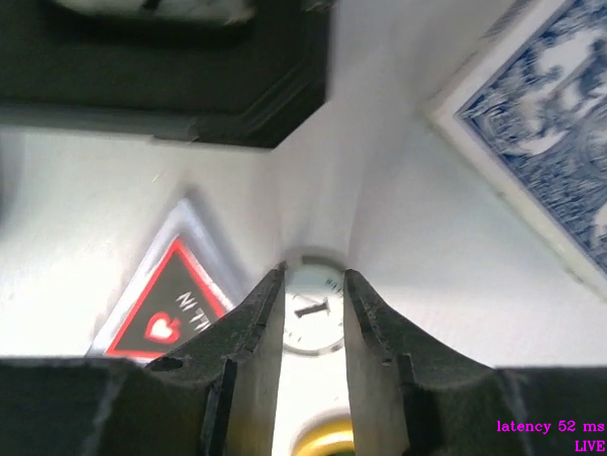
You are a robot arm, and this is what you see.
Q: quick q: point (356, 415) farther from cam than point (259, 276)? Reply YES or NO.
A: NO
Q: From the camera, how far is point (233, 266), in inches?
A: ~6.1 inches
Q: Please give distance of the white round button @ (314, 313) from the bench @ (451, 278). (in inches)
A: ~2.0 inches
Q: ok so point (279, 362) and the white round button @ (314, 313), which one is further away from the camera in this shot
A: the white round button @ (314, 313)
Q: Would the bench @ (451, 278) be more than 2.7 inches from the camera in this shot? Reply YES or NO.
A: YES
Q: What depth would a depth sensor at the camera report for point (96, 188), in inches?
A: ~5.7 inches
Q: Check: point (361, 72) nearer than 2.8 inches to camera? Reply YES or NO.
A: NO
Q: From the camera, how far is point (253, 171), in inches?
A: ~5.6 inches
